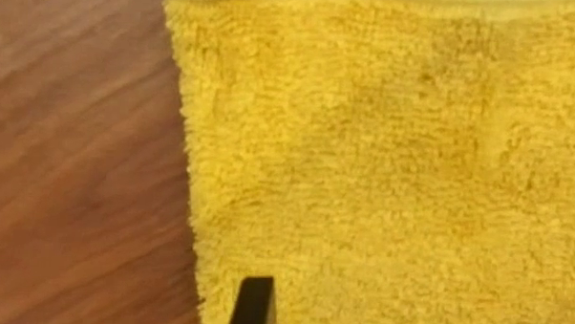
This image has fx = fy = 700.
(1) Camera distance of point column 293, row 144? I need it in inches. Digits only.
Solution: 9.0
(2) Please give distance of point column 449, row 226 from point column 346, row 24. I need it in inches. Digits only.
Solution: 3.0
(3) Quick one: depth of point column 449, row 226? I need it in inches. Digits only.
Solution: 9.2
(4) What's the range from the camera to point column 467, row 275? I need it in inches. Digits only.
Solution: 9.2
(5) Determine the distance from point column 467, row 275 to point column 385, row 26. I need it in inches. Digits only.
Solution: 3.4
(6) How far into the scene is point column 346, row 24, counting from the camera? I need it in inches. Digits only.
Solution: 8.8
